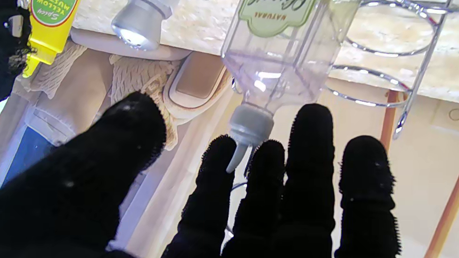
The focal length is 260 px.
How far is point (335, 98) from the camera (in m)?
0.374
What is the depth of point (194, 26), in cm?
36.6
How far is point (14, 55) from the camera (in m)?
0.153
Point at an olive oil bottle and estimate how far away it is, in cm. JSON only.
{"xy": [282, 42], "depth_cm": 10.6}
